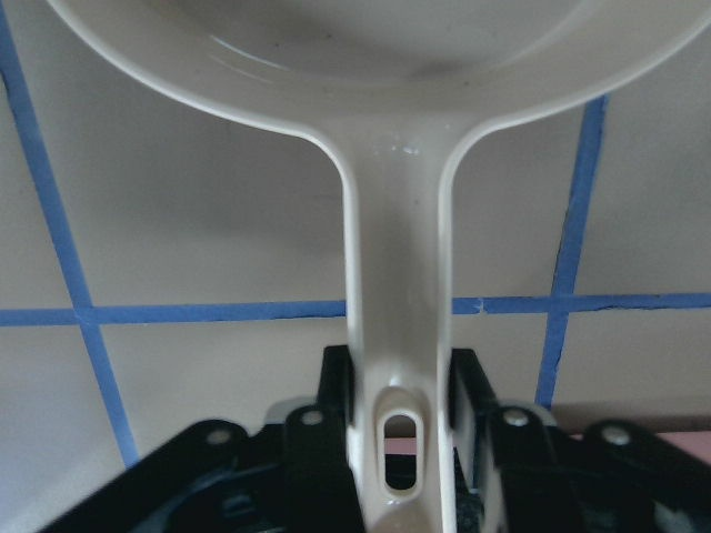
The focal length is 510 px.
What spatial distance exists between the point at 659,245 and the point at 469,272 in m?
0.088

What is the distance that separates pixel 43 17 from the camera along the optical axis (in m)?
0.190

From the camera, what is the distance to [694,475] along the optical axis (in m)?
0.091

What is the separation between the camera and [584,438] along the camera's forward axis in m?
0.102

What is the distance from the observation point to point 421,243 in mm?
148

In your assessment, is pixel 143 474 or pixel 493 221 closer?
pixel 143 474

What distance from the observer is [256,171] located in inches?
8.56

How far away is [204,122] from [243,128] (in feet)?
0.051

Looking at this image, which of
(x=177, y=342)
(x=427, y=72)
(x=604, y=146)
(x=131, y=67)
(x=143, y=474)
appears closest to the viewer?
(x=143, y=474)

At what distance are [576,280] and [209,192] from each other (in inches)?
6.75

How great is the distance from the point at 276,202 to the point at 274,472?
0.142 meters

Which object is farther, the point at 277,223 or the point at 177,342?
the point at 177,342

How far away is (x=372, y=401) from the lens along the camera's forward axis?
15.2cm

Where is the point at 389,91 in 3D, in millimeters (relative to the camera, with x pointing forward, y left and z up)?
(170, -10, 57)

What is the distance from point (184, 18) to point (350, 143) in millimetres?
76

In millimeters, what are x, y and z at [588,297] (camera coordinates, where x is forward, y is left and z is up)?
(245, -108, -15)

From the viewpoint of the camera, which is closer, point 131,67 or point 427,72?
point 131,67

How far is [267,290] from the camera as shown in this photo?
0.786ft

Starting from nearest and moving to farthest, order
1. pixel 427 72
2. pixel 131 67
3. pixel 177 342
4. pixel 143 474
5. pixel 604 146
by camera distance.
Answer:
pixel 143 474 < pixel 131 67 < pixel 427 72 < pixel 604 146 < pixel 177 342

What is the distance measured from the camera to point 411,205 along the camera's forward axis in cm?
14.8

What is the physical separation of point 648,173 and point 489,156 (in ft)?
0.232

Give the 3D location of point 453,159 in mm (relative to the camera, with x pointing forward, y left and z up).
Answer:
(143, -26, 29)

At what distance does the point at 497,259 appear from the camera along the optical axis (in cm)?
23.6
